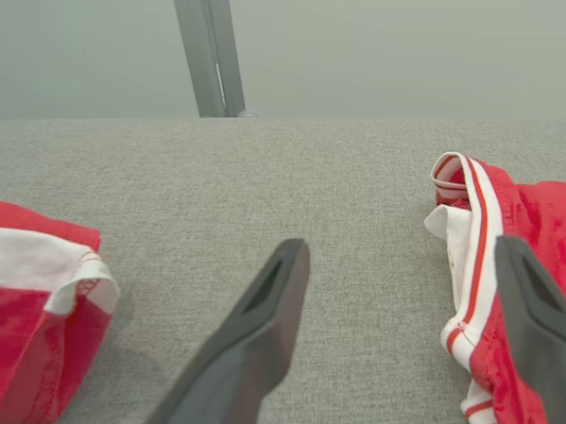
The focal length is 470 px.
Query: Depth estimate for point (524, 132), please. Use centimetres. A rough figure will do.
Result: 39 centimetres
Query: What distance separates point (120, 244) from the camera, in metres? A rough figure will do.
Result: 0.28 metres
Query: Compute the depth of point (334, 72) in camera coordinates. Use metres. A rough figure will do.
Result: 0.72 metres
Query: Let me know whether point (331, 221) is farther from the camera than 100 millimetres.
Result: yes
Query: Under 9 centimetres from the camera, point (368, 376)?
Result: no
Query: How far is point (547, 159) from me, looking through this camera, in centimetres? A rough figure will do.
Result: 34 centimetres
